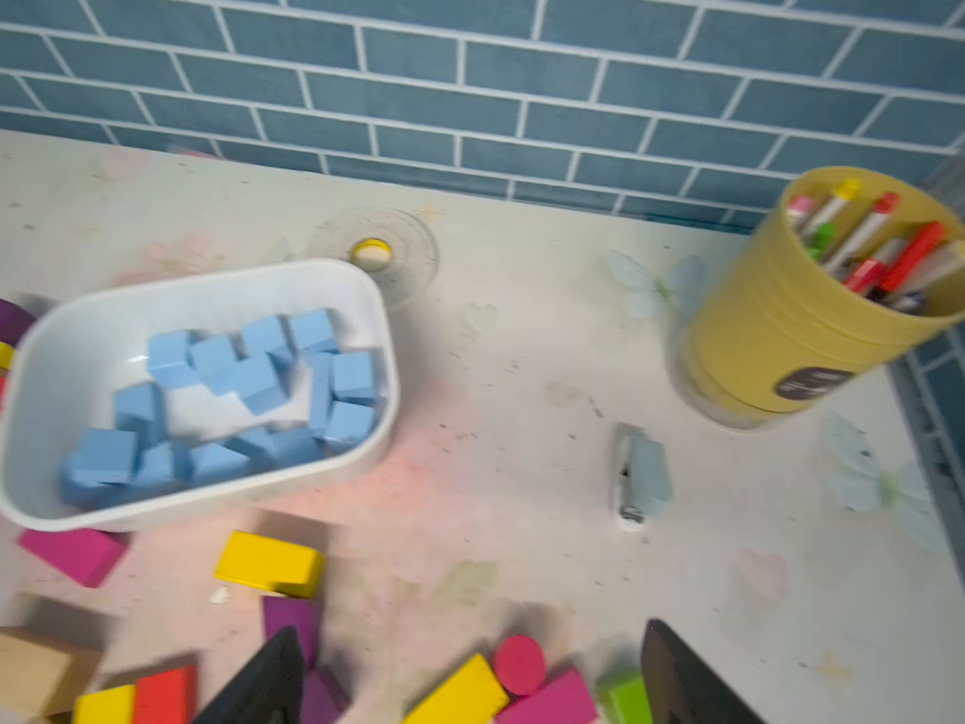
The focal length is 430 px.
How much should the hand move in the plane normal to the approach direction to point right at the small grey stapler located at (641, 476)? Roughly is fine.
right by 13cm, down by 9cm
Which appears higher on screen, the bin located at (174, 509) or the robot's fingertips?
the bin located at (174, 509)
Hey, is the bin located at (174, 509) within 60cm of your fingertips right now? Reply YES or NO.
YES
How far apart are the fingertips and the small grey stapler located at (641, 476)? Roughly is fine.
24cm
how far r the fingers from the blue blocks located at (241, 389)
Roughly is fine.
30cm
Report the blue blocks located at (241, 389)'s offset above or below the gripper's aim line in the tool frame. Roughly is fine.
down by 6cm
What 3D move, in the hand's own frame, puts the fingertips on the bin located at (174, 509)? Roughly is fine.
left by 18cm, down by 9cm, forward by 15cm
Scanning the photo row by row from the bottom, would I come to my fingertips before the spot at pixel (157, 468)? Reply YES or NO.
YES
